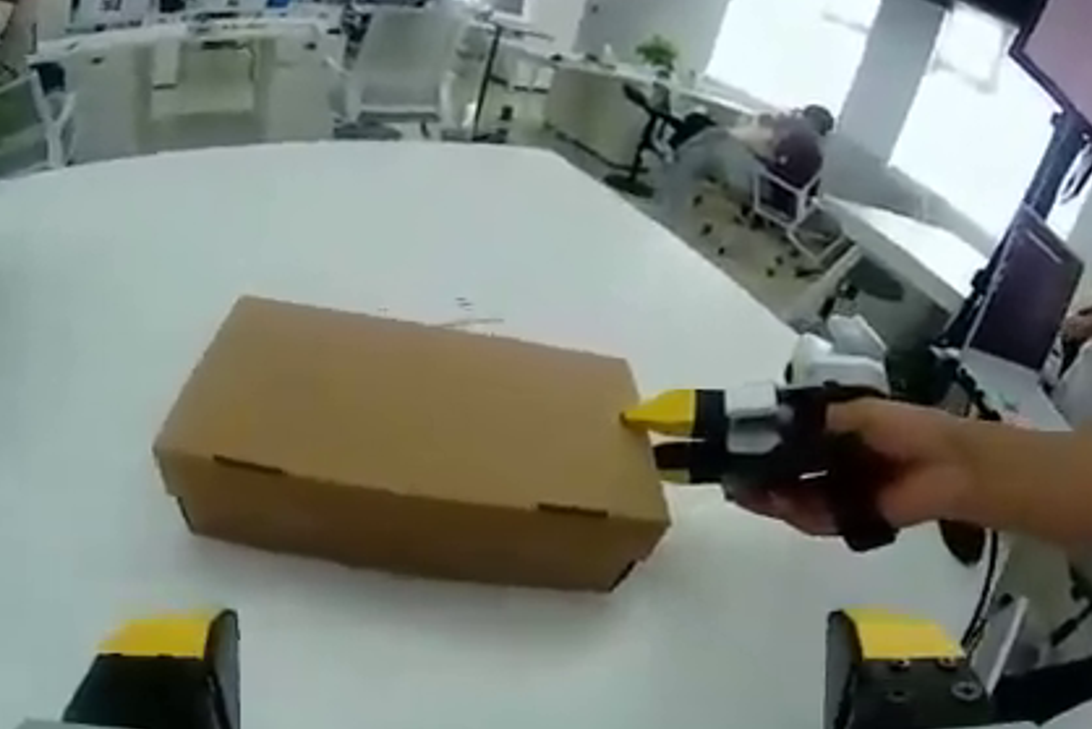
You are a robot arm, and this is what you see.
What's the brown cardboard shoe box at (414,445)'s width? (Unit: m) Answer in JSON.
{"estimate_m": 0.173}
